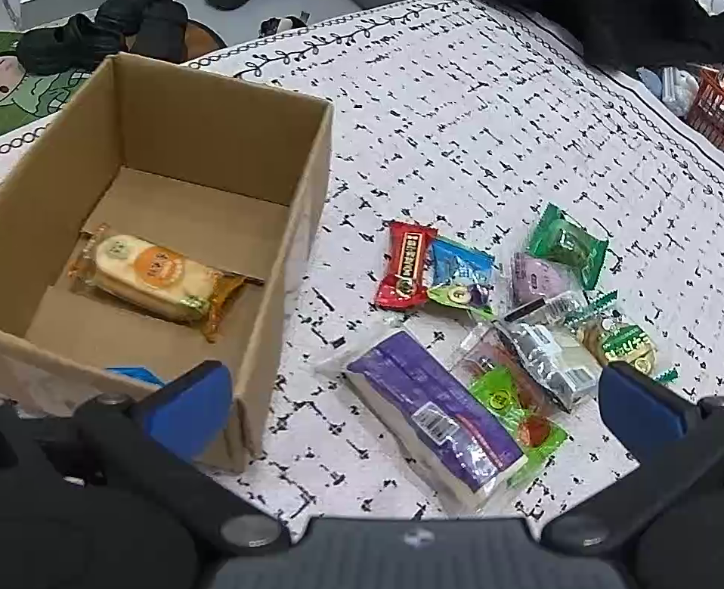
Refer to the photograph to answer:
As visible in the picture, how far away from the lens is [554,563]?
0.056 m

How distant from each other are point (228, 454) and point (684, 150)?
587 millimetres

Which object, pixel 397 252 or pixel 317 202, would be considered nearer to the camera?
pixel 317 202

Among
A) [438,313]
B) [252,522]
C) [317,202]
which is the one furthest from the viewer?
[438,313]

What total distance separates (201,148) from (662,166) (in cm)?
46.7

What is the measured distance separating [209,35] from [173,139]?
1.033 m

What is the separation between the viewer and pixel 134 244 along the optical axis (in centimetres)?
31.4

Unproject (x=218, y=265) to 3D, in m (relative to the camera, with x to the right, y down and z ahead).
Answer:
(-0.090, -0.017, 0.346)

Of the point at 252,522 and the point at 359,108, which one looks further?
the point at 359,108

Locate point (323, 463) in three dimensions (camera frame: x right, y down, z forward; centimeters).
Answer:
(-2.2, 9.2, 29.5)

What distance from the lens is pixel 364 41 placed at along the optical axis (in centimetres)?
52.4

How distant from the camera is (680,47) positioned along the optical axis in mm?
648

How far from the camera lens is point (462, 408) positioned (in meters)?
0.294

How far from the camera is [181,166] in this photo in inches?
14.56

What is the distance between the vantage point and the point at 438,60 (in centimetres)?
53.8

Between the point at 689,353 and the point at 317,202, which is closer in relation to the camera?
the point at 317,202

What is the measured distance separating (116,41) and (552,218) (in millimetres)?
1049

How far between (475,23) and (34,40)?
36.85 inches

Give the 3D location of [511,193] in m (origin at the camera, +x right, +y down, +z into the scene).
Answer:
(0.125, -0.084, 0.455)

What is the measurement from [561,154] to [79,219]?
421 millimetres

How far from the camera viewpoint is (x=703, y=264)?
460 millimetres

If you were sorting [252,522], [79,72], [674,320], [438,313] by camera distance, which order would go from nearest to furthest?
[252,522] → [438,313] → [674,320] → [79,72]

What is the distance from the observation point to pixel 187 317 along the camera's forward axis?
0.310m
